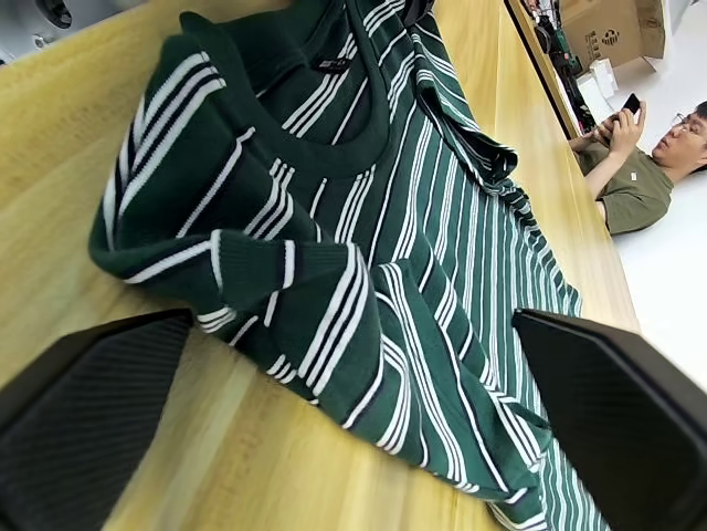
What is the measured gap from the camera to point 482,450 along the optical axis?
17.9cm

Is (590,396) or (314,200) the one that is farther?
(314,200)

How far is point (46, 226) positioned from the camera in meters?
0.09

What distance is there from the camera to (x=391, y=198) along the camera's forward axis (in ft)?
0.62

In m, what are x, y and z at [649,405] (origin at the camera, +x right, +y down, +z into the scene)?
(0.046, 0.018, 0.052)

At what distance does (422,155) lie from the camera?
0.776 ft

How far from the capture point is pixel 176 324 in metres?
0.08

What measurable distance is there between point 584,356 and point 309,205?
0.12 m

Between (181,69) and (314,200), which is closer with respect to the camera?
(181,69)

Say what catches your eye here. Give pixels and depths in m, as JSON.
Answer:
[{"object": "small neck label", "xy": [331, 63], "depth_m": 0.186}]

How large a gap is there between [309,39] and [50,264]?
0.541ft

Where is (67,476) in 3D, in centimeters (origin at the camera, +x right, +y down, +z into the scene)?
(-4.5, 2.9, 5.2)

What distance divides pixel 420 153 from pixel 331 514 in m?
0.22

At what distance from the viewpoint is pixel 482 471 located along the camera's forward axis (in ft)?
0.57

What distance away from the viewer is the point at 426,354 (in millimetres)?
171

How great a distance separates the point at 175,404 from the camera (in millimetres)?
94

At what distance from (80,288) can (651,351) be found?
12.7cm

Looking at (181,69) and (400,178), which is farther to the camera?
(400,178)
